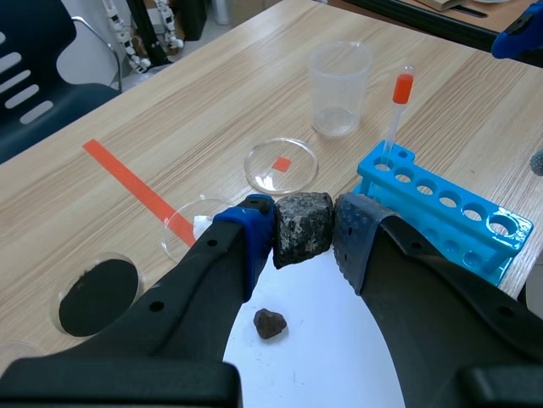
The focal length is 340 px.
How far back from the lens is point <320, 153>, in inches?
Depth: 17.1 in.

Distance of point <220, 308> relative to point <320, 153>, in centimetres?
35.9 cm or so.

